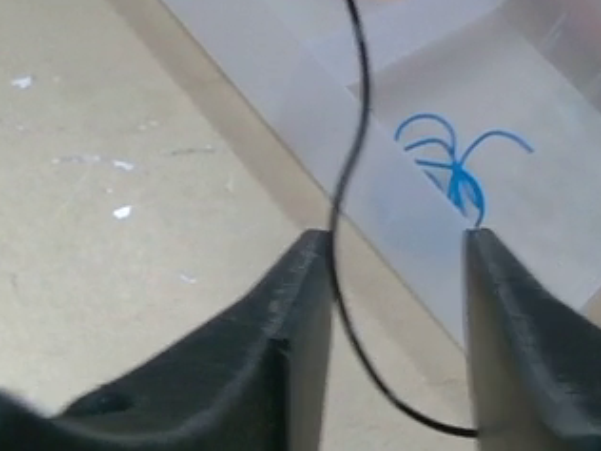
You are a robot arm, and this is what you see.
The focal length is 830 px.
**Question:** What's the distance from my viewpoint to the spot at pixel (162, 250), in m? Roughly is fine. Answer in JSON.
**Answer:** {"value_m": 0.33}

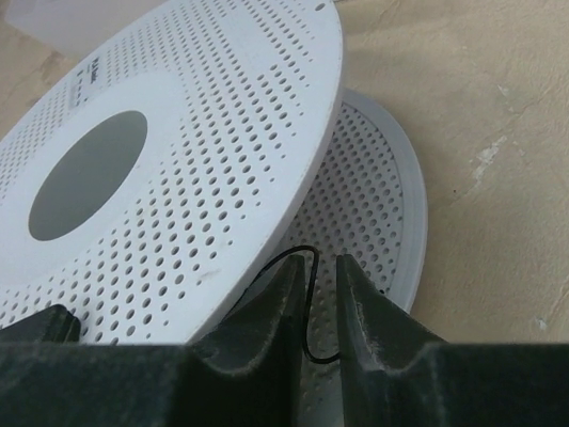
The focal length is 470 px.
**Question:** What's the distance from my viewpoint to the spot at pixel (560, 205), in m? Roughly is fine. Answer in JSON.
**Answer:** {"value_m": 0.15}

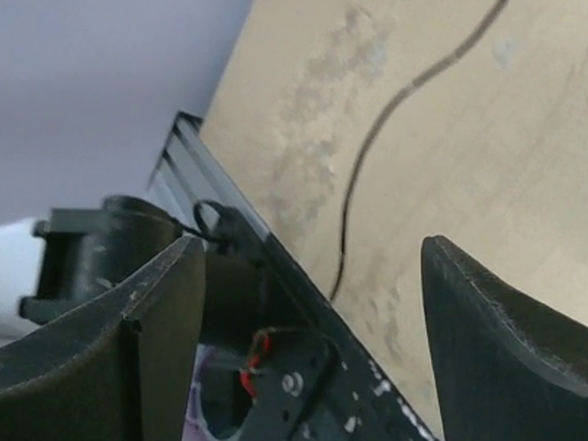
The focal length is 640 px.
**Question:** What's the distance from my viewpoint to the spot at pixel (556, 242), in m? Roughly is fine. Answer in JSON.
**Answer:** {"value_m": 0.27}

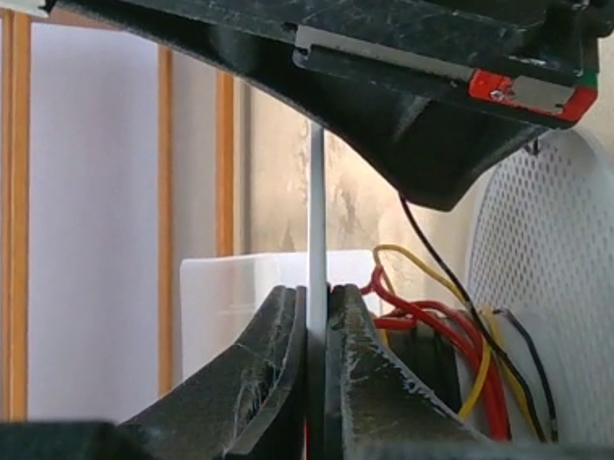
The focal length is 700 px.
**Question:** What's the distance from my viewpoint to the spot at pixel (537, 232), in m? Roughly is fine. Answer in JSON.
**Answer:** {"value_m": 0.19}

